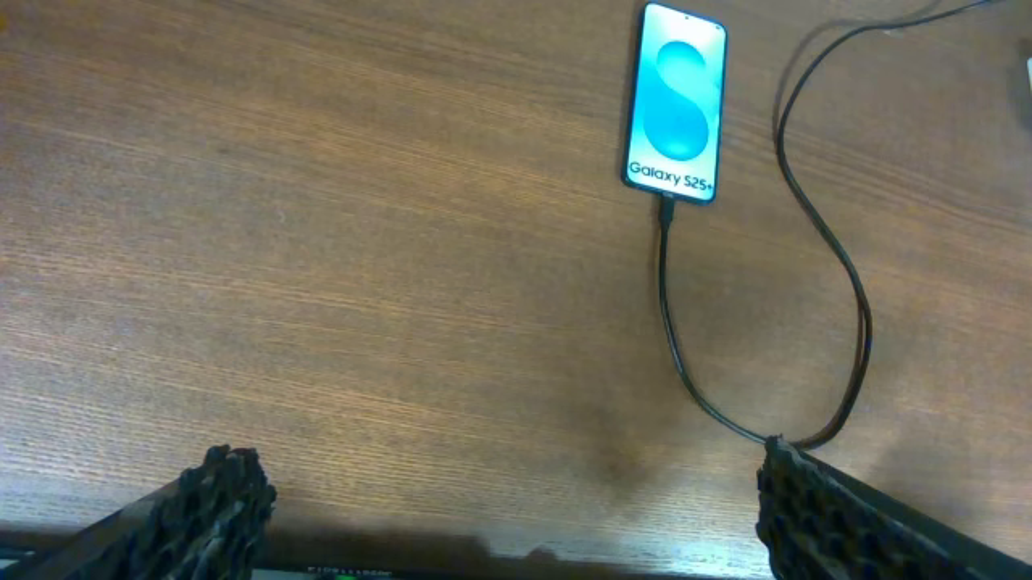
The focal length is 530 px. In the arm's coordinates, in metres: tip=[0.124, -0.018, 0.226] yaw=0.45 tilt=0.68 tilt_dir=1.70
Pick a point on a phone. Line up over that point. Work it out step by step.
Phone: pixel (671, 160)
Going straight down, the gripper lands at: (417, 413)
Error right in the image ≈ 0.179 m
Error up in the image ≈ 0.187 m
Image right, in the arm's axes = (cos(yaw), sin(yaw)) = (cos(0.45), sin(0.45)) = (0.900, 0.435)
Image up, in the arm's axes = (-sin(yaw), cos(yaw)) = (-0.435, 0.900)
Move = error right × image right + error up × image up = 0.179 × (0.900, 0.435) + 0.187 × (-0.435, 0.900) = (0.080, 0.246) m
Goal = tip + move = (0.124, -0.018) + (0.080, 0.246) = (0.204, 0.228) m
Length of the move = √(0.080² + 0.246²) = 0.259 m
Lined up before the move (within 0.02 m)? 0.259 ≥ 0.02, so no
